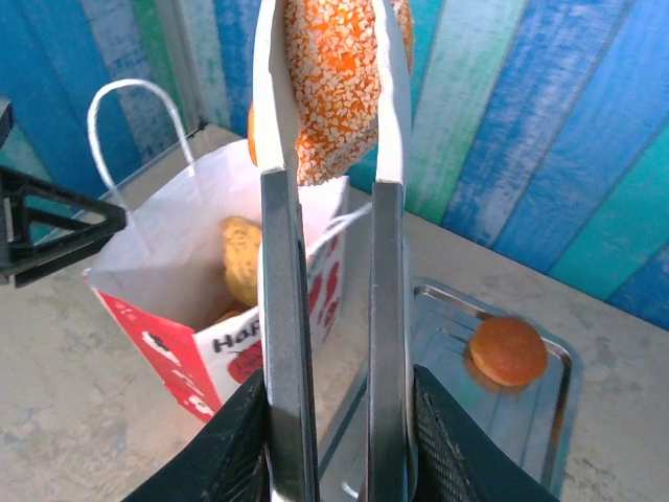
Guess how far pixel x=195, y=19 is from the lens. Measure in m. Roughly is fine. 0.72 meters
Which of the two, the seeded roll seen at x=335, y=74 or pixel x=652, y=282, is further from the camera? pixel x=652, y=282
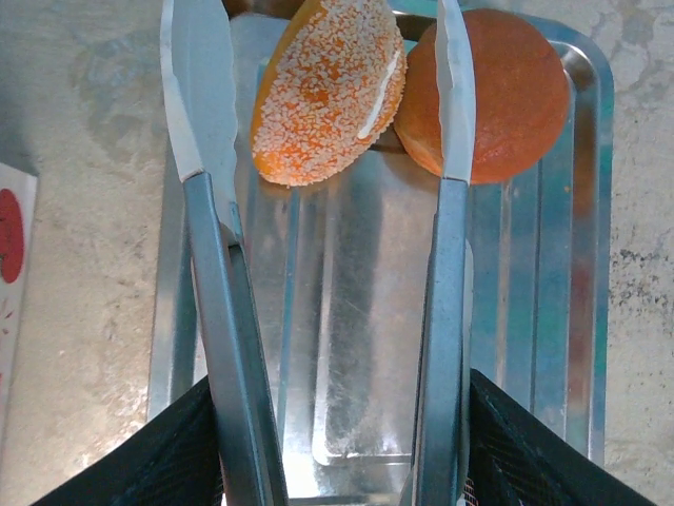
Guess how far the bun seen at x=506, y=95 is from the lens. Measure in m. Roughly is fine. 0.20 meters
